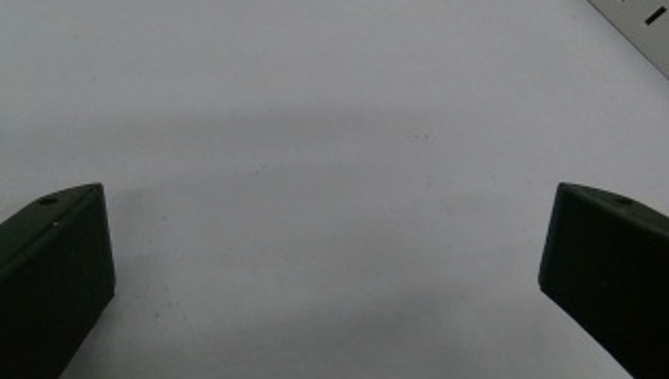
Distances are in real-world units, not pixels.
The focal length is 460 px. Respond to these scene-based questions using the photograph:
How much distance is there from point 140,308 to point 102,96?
57 millimetres

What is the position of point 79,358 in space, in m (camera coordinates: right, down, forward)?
(-0.053, 0.035, 0.091)

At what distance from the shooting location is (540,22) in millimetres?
176

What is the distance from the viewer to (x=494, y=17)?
6.72 inches

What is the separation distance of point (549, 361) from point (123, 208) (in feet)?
0.367

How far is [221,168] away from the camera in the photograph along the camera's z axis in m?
0.117

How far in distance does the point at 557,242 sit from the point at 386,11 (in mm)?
98

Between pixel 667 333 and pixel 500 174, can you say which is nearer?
pixel 667 333

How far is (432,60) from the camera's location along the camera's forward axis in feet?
0.504

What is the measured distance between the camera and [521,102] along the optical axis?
156mm

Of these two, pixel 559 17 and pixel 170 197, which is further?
pixel 559 17

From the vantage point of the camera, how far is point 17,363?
0.193ft

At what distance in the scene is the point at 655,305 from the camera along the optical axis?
0.077 m

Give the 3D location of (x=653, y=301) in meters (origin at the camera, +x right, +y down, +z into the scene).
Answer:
(0.051, 0.018, 0.077)

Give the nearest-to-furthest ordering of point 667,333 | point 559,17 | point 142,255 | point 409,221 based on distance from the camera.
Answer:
point 667,333, point 142,255, point 409,221, point 559,17

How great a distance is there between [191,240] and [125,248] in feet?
0.049

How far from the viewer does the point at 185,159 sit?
0.378 feet
